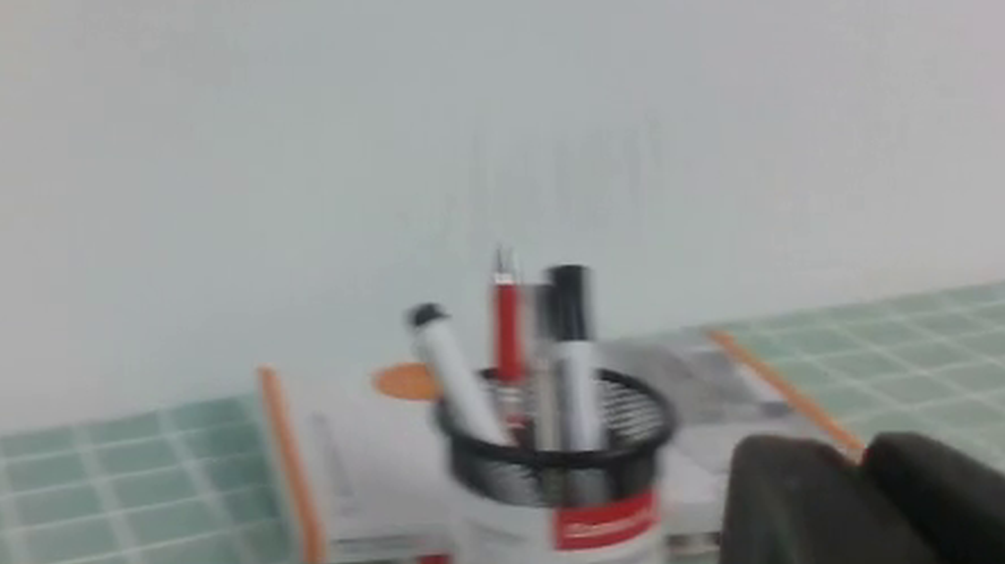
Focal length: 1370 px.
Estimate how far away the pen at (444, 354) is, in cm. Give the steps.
Physical size ≈ 5.8 cm
Edges: (421, 307), (485, 439)
Size in pixels = √((485 − 421)² + (439 − 307)²) = 147 px
Distance = focal length × physical size / size in pixels = 1370 × 5.8 / 147 = 54.1 cm
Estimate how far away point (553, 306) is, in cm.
53.7
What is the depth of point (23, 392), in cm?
74.8
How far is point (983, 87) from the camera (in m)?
0.87
